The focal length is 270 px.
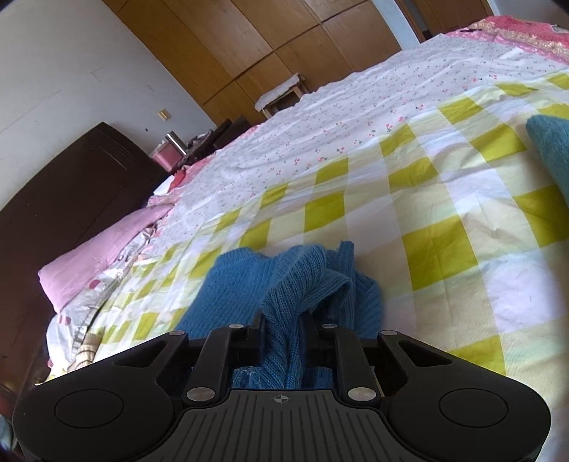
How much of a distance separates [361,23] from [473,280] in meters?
2.072

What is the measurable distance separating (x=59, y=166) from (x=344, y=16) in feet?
6.622

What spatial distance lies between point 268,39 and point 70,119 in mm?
1475

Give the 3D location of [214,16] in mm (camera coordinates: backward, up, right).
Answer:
(-1596, 1672, -532)

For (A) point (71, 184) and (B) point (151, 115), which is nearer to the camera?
(A) point (71, 184)

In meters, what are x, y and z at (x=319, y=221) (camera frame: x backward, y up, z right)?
(-0.313, 0.010, 0.040)

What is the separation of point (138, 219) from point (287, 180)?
76.8cm

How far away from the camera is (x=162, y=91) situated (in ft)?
6.186

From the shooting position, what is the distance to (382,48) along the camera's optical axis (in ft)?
5.207

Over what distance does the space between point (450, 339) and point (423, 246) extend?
8.5cm

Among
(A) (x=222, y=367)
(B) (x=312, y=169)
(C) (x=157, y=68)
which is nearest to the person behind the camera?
(A) (x=222, y=367)

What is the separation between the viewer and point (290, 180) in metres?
0.476

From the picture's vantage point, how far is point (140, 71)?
5.644ft

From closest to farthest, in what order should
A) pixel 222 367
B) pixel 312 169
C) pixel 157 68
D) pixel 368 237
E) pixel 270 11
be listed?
pixel 222 367 < pixel 368 237 < pixel 312 169 < pixel 270 11 < pixel 157 68

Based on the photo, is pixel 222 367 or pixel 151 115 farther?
pixel 151 115

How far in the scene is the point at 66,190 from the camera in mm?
1014

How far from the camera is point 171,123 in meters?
1.887

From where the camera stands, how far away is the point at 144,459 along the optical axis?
3.1cm

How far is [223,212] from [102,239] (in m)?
0.720

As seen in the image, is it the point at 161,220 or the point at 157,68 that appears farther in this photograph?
the point at 157,68

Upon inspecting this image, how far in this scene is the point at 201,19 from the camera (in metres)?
1.614

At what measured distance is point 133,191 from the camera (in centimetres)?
131.9

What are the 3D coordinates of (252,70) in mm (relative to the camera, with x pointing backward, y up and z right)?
(-1894, 1275, -249)
